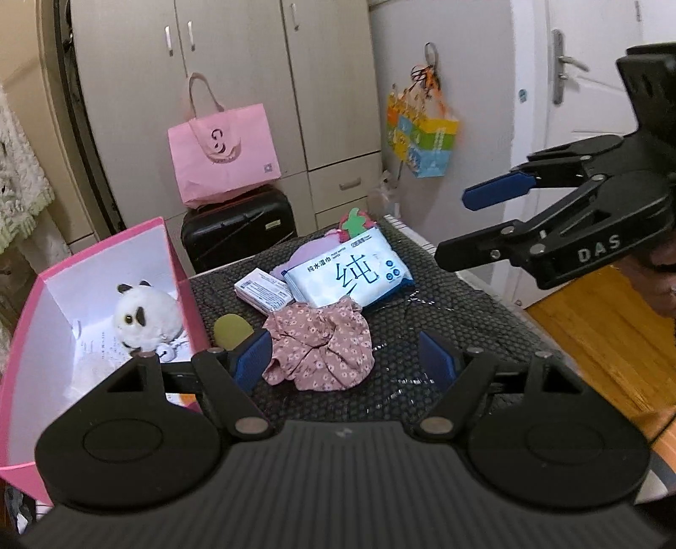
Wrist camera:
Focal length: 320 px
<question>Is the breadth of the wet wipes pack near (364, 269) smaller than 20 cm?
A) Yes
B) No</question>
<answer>A</answer>
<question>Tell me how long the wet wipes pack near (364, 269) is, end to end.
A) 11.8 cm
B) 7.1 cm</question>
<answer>A</answer>
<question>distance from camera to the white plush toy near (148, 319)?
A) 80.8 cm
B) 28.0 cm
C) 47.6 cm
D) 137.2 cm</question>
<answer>B</answer>
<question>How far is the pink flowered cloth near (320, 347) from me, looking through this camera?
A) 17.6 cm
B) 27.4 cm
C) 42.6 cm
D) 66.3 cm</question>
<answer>B</answer>
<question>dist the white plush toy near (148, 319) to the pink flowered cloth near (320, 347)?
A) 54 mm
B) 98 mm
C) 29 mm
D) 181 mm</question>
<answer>D</answer>
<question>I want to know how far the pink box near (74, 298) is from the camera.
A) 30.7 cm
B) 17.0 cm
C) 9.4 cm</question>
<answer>A</answer>
